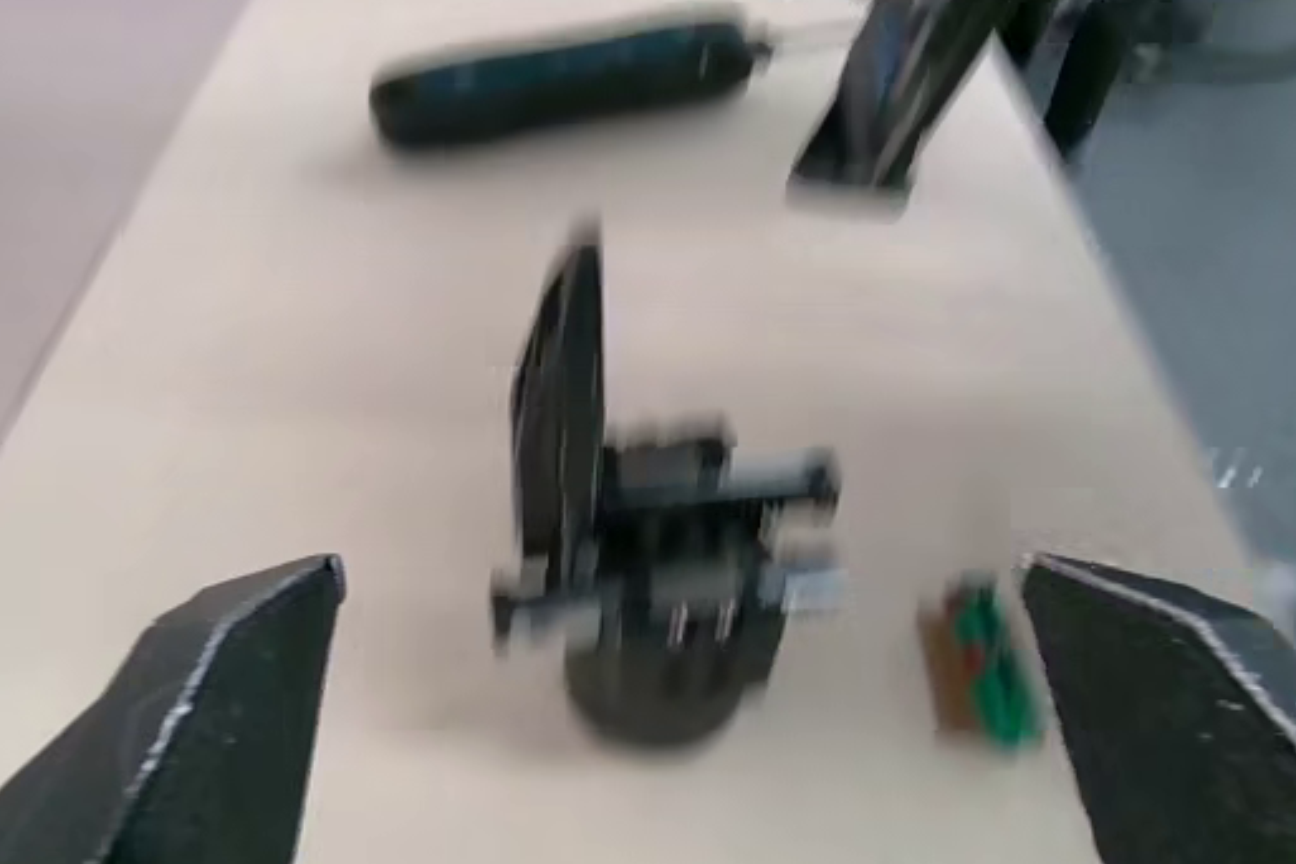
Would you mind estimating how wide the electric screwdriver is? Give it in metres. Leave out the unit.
0.04
